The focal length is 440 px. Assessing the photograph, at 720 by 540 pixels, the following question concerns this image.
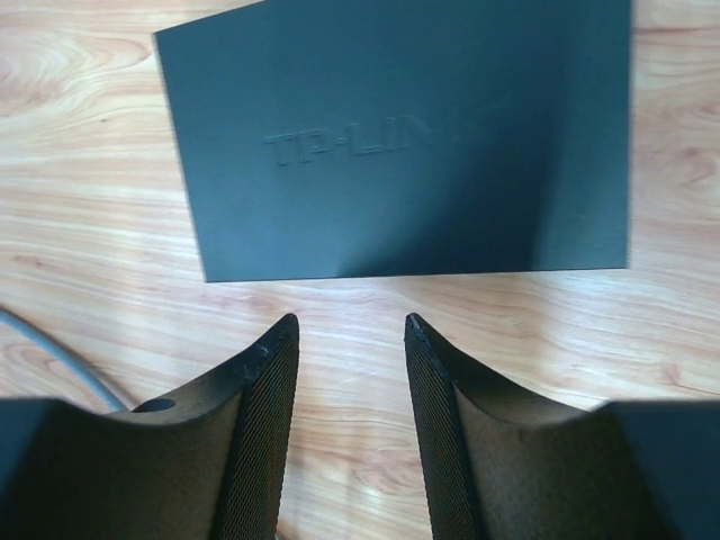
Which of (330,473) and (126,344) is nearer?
(330,473)

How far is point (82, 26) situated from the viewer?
20.1 cm

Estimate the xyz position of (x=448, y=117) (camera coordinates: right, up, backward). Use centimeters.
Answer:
(3.0, 4.8, -13.8)

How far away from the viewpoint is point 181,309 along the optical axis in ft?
0.75

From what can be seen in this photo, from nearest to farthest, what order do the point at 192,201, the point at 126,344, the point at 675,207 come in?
the point at 675,207, the point at 192,201, the point at 126,344

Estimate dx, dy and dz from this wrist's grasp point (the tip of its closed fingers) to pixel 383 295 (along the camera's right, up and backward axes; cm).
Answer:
(1.3, 0.9, -4.0)

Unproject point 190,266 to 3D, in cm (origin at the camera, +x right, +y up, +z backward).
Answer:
(-8.2, 0.1, -21.8)

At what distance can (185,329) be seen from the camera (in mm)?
231

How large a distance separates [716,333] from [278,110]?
174mm

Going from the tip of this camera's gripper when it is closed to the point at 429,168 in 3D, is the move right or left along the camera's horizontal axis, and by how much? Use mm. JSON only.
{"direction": "right", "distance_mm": 26}

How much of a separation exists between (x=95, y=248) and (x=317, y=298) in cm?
13.2

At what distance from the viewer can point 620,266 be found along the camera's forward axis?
0.436ft

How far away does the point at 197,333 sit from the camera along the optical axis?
228mm

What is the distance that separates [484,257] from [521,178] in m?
0.03

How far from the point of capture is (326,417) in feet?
0.71

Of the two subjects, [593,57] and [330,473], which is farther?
[330,473]

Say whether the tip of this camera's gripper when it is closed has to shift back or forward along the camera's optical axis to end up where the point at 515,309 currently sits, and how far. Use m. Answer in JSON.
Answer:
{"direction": "forward", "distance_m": 0.023}

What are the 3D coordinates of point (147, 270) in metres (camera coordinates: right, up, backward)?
(-0.109, -0.001, -0.228)

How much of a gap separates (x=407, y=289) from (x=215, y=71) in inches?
4.43

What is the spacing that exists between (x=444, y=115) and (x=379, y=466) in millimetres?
166

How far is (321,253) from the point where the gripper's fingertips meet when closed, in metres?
0.03

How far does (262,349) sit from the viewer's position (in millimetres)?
110

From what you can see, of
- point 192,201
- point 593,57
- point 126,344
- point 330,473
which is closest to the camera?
point 593,57

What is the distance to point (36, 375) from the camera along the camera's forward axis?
28.2cm

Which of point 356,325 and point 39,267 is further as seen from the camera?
point 39,267

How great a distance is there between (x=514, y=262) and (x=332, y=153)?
7.2 cm

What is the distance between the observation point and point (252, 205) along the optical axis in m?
0.17
